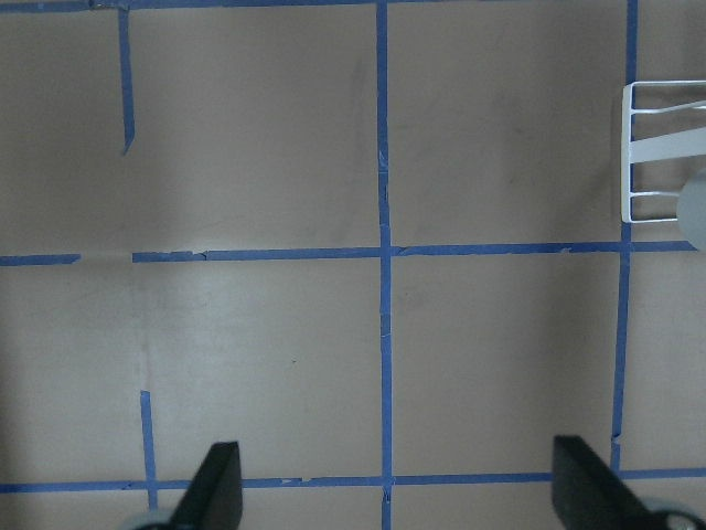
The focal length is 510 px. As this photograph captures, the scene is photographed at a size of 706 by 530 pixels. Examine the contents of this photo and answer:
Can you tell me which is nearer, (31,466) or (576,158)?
(576,158)

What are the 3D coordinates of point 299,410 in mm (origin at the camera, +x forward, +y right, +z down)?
(526, -57, 149)

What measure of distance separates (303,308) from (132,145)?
227 millimetres

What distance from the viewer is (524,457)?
1.746 ft

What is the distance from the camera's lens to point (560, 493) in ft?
0.459

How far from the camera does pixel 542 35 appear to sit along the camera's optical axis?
478 millimetres

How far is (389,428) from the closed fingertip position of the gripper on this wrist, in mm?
385

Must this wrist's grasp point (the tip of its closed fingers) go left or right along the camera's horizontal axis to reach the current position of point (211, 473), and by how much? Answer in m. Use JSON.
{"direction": "left", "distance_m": 0.047}

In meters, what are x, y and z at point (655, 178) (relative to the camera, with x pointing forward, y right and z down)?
(0.494, 0.290, -0.084)

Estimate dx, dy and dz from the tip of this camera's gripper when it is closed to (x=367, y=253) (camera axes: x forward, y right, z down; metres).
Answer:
(0.344, 0.001, -0.069)

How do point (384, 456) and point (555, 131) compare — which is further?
point (384, 456)

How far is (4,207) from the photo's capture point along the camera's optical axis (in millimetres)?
499

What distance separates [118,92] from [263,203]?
0.559ft

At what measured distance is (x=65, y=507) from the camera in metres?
0.540

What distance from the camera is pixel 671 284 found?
1.668 feet

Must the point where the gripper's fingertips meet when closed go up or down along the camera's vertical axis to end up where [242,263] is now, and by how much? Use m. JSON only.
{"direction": "up", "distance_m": 0.059}

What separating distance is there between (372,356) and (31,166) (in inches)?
14.97

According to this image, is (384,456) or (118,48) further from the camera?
(384,456)

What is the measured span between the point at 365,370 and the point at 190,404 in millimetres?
183

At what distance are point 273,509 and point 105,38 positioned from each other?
496mm

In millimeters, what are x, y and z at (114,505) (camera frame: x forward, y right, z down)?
(539, -254, 253)

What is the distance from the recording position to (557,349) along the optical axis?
0.517 m

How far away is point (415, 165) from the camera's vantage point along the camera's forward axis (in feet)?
1.619

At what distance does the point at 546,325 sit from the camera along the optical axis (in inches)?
20.23

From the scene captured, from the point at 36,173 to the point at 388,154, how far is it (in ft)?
1.118
